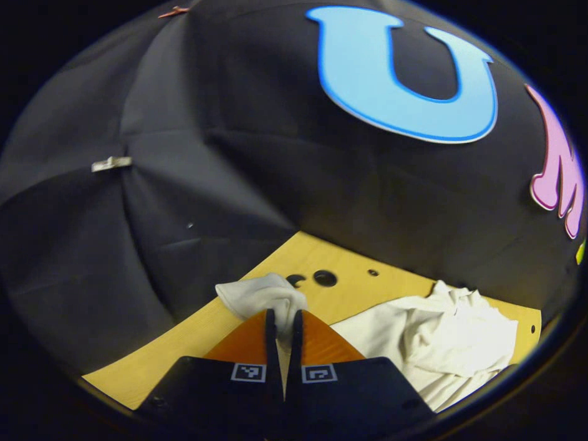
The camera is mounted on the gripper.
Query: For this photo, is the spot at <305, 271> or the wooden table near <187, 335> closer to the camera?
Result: The wooden table near <187, 335>.
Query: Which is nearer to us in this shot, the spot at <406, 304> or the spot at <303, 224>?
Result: The spot at <406, 304>.
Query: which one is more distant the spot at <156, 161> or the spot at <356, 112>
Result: The spot at <156, 161>.
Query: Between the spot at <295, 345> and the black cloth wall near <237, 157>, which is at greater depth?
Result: The black cloth wall near <237, 157>.
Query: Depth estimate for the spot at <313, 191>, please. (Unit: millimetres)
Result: 383 millimeters.
